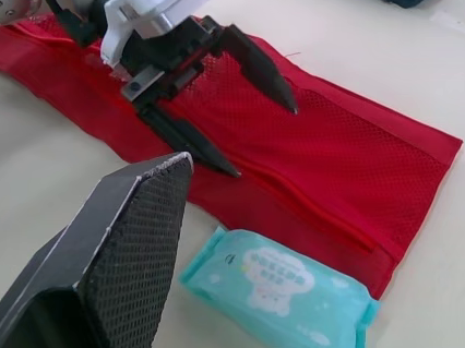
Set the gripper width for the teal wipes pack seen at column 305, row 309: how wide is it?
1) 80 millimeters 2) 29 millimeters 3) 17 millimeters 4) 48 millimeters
4)
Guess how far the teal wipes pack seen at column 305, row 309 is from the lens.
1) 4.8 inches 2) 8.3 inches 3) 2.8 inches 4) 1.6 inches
2)
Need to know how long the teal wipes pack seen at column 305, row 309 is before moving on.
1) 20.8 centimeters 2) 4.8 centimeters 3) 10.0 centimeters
3)
